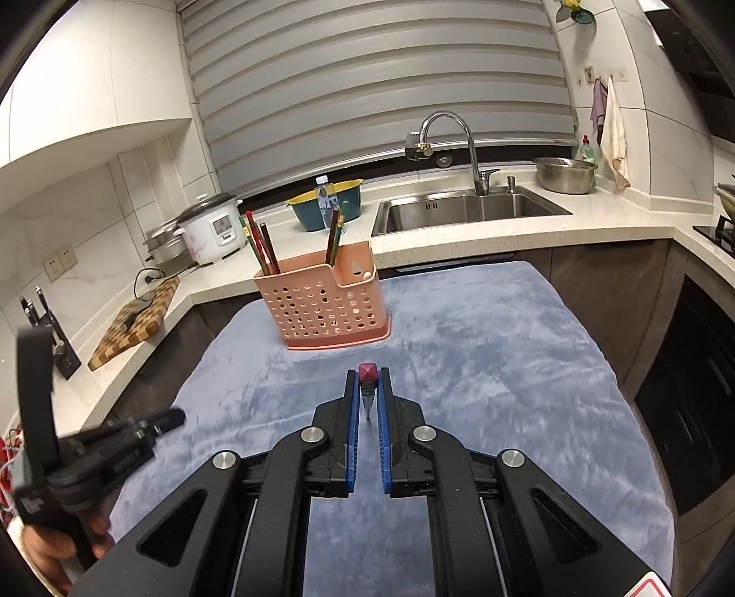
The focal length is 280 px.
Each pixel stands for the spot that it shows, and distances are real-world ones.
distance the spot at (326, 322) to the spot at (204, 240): 72 centimeters
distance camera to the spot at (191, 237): 86 centimeters
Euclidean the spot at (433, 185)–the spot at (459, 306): 77 centimeters
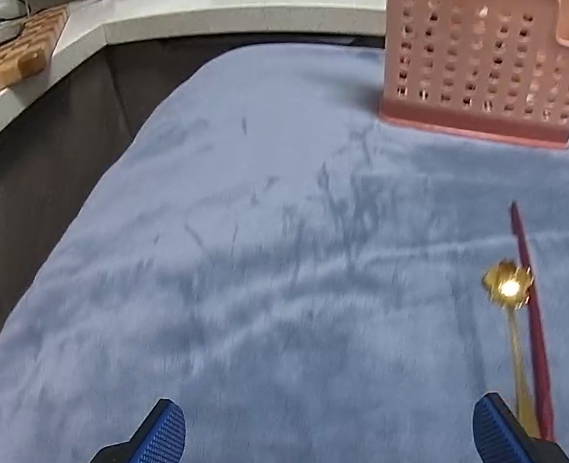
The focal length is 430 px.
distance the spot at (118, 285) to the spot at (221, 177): 11 centimeters
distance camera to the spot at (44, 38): 46 centimeters
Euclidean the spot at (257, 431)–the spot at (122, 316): 10 centimeters
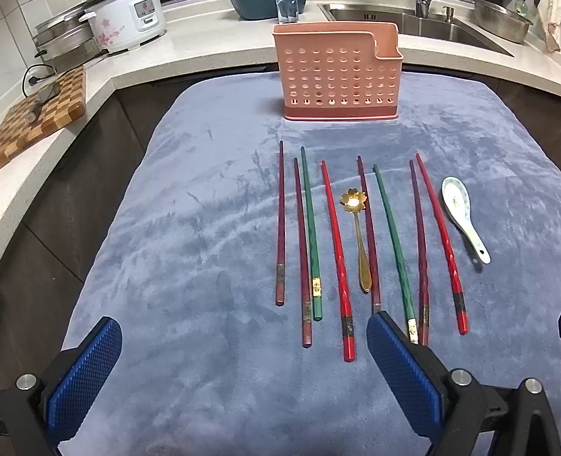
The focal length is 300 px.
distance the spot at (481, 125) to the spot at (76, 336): 64 centimeters
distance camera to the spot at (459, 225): 29 centimeters
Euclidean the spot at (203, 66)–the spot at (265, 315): 57 centimeters
